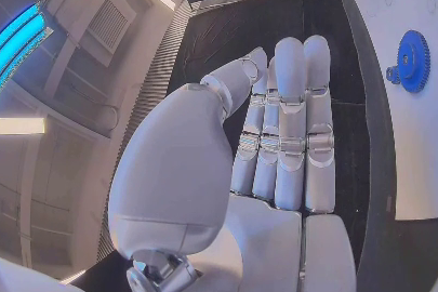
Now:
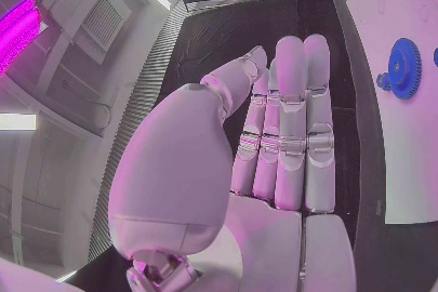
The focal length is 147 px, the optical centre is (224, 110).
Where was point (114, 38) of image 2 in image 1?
[119, 40]
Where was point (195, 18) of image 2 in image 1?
[200, 18]
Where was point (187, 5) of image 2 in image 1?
[192, 5]
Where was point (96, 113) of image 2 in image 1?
[104, 114]
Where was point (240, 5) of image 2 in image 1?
[245, 3]
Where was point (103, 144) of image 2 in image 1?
[111, 145]
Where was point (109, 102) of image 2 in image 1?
[117, 103]
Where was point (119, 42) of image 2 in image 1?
[125, 44]
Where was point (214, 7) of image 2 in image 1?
[219, 5]
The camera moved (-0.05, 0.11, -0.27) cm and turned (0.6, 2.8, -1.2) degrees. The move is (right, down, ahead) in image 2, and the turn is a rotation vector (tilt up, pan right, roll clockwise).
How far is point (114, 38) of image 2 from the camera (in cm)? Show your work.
Match in image 1: (119, 40)
Lens distortion: too large to triangulate
Estimated depth ≈ 130.0 cm
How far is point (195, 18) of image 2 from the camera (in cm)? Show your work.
Match in image 1: (200, 18)
Lens distortion: too large to triangulate
Estimated depth ≈ 115.7 cm
